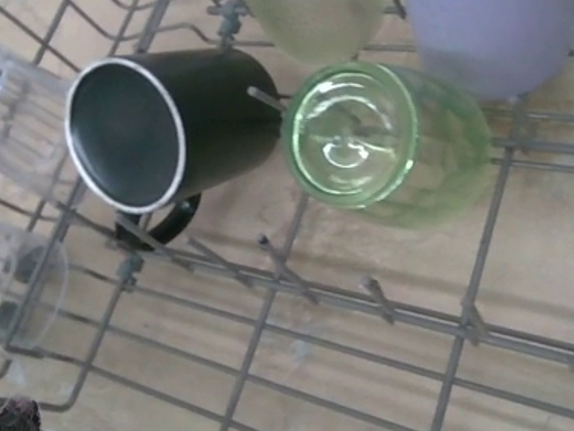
### Suppose the green cup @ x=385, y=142 got nudged directly away from the black mug. Would it move to the right or left in the image?
right

### Would denying that the green cup is to the right of the black mug be a mistake?
yes

